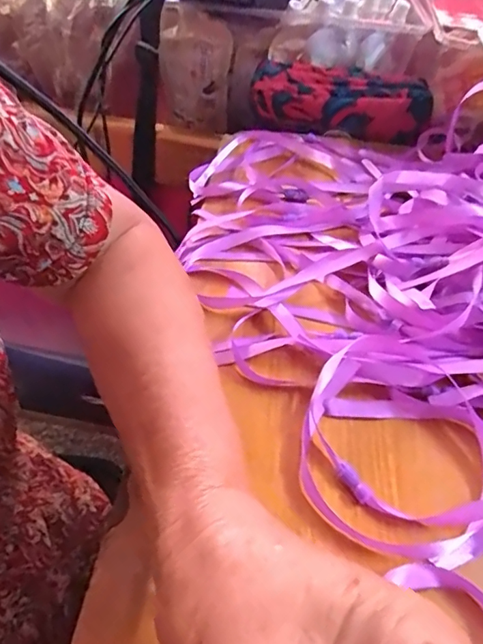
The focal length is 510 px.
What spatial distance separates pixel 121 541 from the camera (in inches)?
9.35

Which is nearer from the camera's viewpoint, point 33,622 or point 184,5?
point 33,622

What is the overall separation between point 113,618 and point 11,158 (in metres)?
0.211

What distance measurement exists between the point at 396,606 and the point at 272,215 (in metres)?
0.333

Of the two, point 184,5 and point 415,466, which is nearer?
point 415,466

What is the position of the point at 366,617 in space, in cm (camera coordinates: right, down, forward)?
(3.1, 7.2, 12.4)

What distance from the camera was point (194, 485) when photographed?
17.1 centimetres

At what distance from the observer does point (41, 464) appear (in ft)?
1.314

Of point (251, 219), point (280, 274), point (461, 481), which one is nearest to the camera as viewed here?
point (461, 481)

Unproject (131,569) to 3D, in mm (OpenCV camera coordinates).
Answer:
(-50, 112, 229)

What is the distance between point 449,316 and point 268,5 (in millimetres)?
374

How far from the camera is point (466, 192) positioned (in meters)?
0.388

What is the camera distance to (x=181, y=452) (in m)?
0.185

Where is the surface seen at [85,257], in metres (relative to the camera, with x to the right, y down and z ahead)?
(-0.085, -0.035, 0.277)

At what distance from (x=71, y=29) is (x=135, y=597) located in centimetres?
56.2

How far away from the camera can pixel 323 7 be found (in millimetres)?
519

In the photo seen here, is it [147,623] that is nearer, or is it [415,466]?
[147,623]

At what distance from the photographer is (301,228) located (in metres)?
0.410

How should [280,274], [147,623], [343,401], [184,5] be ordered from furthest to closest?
1. [184,5]
2. [280,274]
3. [343,401]
4. [147,623]

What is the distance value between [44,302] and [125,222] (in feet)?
0.760

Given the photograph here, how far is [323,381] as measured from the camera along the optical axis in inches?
11.31

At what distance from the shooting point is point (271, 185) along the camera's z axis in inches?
17.48

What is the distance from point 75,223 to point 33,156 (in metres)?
0.037
